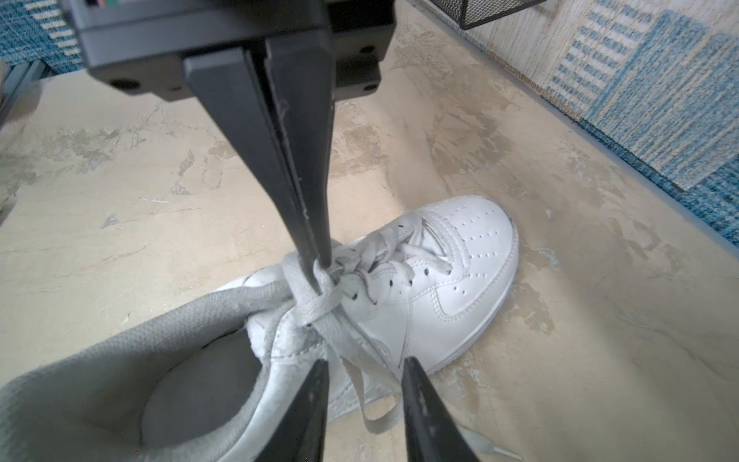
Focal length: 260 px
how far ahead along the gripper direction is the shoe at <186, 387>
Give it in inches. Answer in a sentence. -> The remaining forward travel before the fingers are even with the shoe at <186, 387> is 1.3 inches.
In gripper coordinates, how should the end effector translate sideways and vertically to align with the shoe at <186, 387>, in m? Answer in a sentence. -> To center the shoe at <186, 387> on the tool axis, the gripper moves 0.101 meters left and 0.055 meters down.
